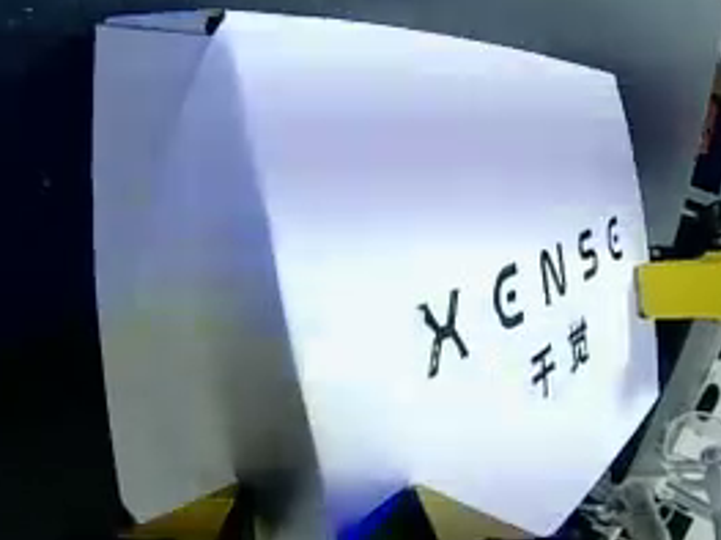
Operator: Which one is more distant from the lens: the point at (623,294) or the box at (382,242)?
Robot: the point at (623,294)
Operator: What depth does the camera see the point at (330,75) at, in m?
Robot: roughly 0.093 m
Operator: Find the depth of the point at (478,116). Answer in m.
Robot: roughly 0.124 m
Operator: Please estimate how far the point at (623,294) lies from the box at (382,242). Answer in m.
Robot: roughly 0.134 m
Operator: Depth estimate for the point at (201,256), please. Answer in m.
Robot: roughly 0.095 m
